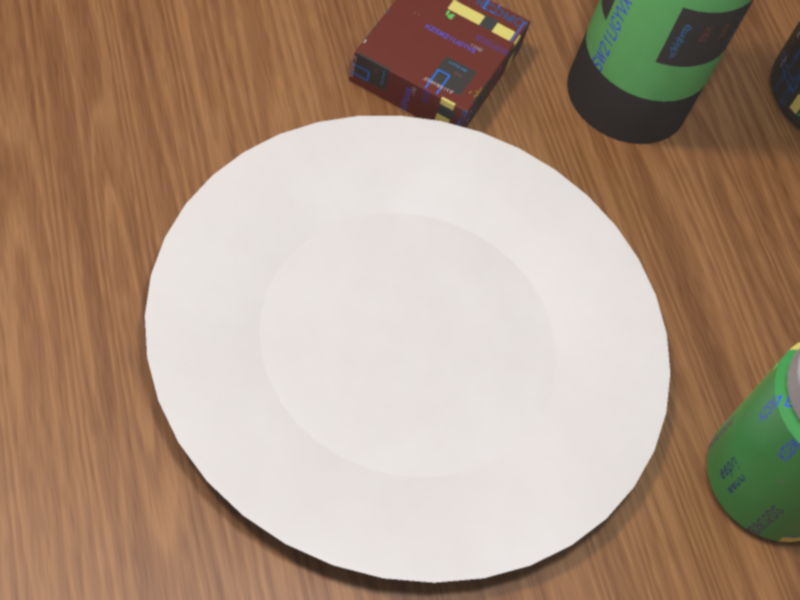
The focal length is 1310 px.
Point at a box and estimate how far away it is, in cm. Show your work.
Pixel: (439, 56)
Edge pixels: (380, 19), (497, 81)
Size in pixels = sqrt((497 - 380)^2 + (81 - 19)^2) = 132 px
True size: about 7.7 cm
Distance = focal length * true size / size in pixels = 1310 * 7.7 / 132 = 76.4 cm
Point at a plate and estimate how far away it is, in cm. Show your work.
Pixel: (407, 348)
Edge pixels: (162, 244), (652, 452)
Size in pixels = sqrt((652 - 162)^2 + (452 - 244)^2) = 532 px
True size: about 26.7 cm
Distance = focal length * true size / size in pixels = 1310 * 26.7 / 532 = 65.7 cm
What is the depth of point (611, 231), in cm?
71.4
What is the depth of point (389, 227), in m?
0.71
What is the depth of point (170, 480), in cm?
61.5
